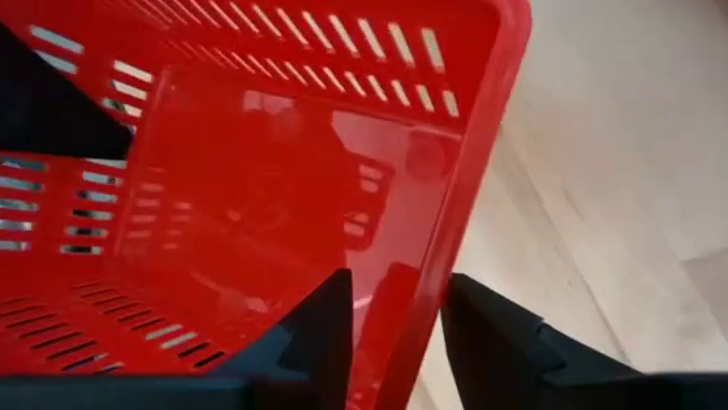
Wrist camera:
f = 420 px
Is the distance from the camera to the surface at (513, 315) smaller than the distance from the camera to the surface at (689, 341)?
Yes
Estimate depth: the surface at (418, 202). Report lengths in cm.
Roughly 17cm
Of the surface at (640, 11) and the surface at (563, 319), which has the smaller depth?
The surface at (640, 11)
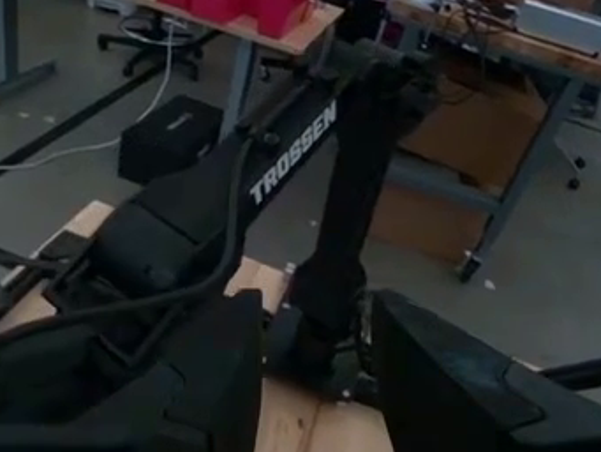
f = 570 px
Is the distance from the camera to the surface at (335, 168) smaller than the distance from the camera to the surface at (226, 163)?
No
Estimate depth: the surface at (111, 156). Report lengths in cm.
Roughly 257cm
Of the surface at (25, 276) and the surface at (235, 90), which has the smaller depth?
The surface at (25, 276)
